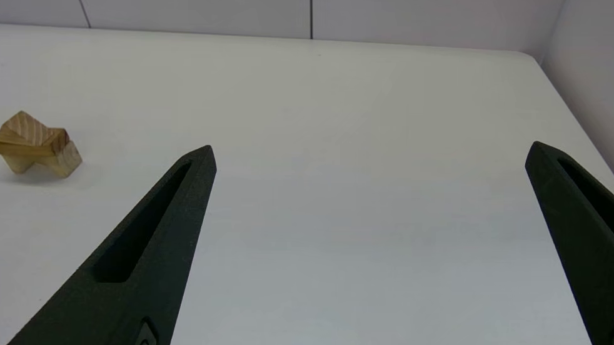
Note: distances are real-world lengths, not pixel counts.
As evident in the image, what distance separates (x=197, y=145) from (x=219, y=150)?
0.088ft

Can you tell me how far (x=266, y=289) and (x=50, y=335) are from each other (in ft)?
0.887

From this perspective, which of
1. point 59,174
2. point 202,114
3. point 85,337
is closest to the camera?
point 85,337

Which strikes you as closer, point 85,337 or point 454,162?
point 85,337

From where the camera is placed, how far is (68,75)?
1.874 feet

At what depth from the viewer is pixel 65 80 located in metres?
0.561

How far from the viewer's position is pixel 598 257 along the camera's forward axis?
88mm

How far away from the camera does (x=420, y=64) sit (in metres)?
0.644

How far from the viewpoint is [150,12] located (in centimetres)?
65.4

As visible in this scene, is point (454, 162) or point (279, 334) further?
point (454, 162)

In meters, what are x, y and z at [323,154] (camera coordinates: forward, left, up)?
(0.458, -0.018, 0.020)

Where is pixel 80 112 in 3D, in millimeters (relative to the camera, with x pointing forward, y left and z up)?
(500, 290, 77)

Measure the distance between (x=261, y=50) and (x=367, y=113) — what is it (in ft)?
0.751

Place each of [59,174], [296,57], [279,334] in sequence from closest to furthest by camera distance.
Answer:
[279,334] → [59,174] → [296,57]

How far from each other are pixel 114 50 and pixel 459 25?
55.3cm

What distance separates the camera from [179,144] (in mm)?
460

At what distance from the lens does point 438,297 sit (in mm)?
327

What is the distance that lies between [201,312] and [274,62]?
42.0 cm

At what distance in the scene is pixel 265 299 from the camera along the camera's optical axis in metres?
0.318

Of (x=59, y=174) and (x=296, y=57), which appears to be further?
(x=296, y=57)

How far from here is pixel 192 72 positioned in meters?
0.590

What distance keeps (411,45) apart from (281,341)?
540mm

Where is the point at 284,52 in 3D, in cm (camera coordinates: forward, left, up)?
(65.1, 3.6, 19.2)
